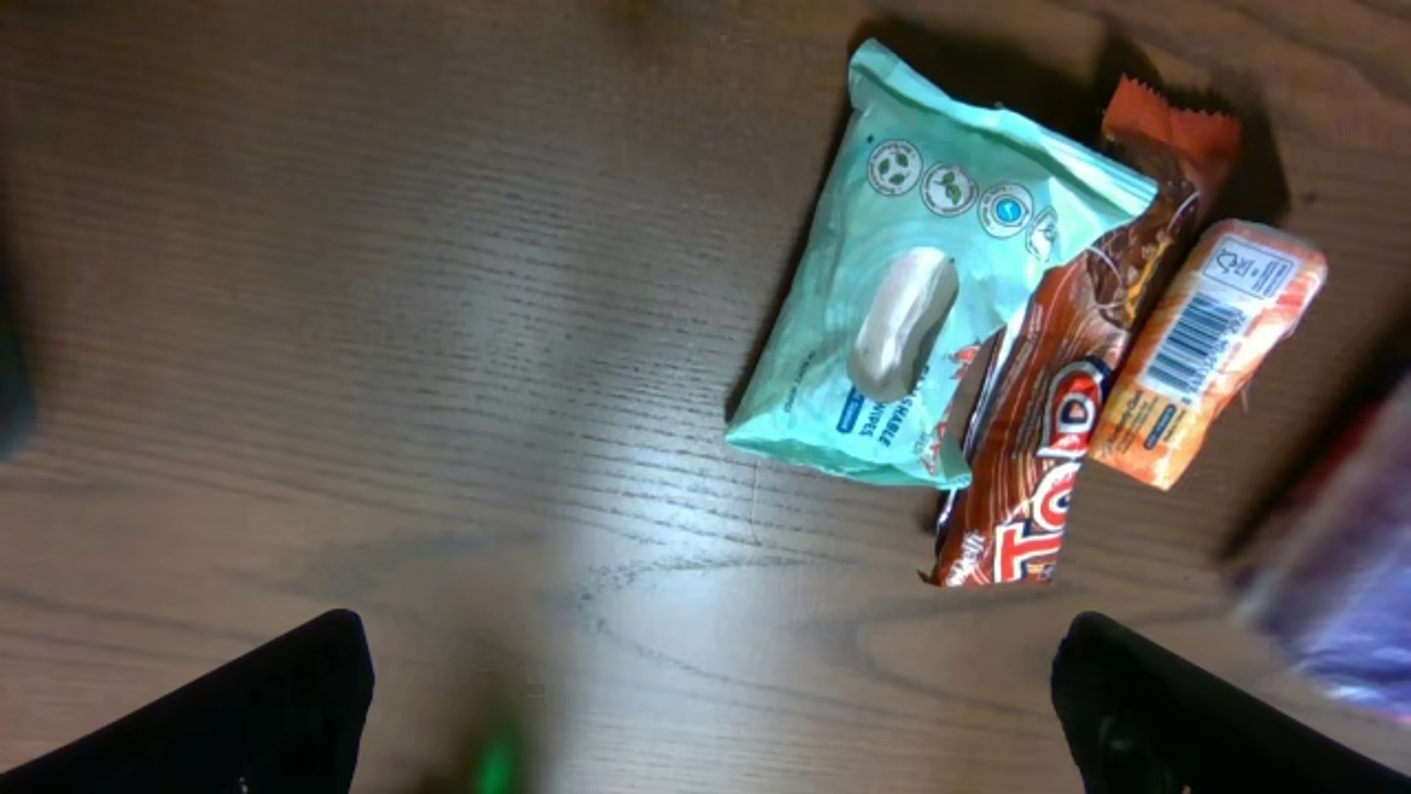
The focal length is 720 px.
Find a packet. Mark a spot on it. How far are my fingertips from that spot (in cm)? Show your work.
Where the fingertips would meet: pixel (701, 652), depth ≈ 9.5 cm
Packet: pixel (966, 199), depth ≈ 17.8 cm
Forward = object depth - fingertip depth = 17.8 - 9.5 = 8.3 cm
Right of the fingertips ≈ 6.5 cm
Down from the fingertips ≈ -8.3 cm
Distance = √(forward² + right² + down²) = √(8.3² + 6.5² + (-8.3)²) = 13.4 cm
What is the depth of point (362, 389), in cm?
23.9
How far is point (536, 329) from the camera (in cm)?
23.1
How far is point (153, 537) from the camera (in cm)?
26.4
